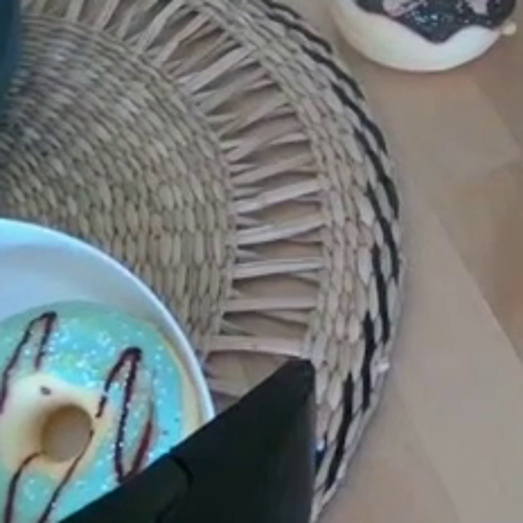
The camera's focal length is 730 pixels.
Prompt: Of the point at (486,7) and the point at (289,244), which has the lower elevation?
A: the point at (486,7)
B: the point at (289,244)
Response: B

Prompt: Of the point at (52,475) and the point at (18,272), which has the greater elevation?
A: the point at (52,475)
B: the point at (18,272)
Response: A

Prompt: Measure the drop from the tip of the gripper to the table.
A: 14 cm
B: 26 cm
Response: A

